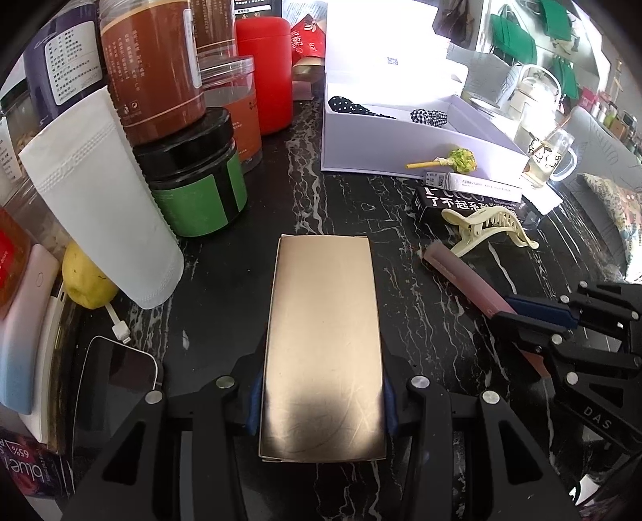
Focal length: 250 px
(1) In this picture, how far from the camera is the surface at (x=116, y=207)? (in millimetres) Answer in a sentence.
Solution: The surface at (x=116, y=207) has a depth from the camera of 85 mm.
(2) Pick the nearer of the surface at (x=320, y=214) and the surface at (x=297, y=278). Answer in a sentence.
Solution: Out of the surface at (x=320, y=214) and the surface at (x=297, y=278), closest to the camera is the surface at (x=297, y=278).
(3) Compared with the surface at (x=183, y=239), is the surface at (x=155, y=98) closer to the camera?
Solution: yep
